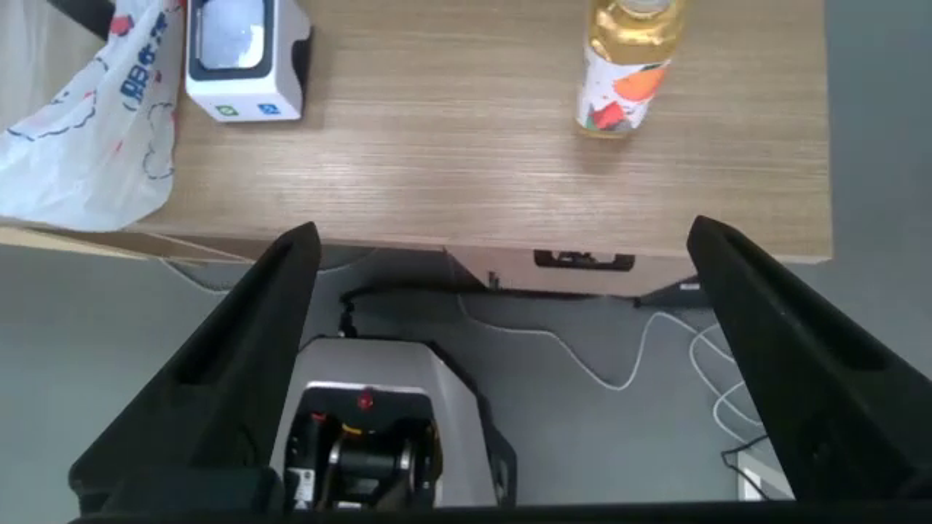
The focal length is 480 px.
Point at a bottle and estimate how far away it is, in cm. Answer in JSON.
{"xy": [635, 26], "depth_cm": 28.7}
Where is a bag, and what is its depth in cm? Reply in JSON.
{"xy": [85, 153], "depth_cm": 41.7}
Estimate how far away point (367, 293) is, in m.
1.20
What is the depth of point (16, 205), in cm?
41.8
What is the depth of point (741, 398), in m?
1.05
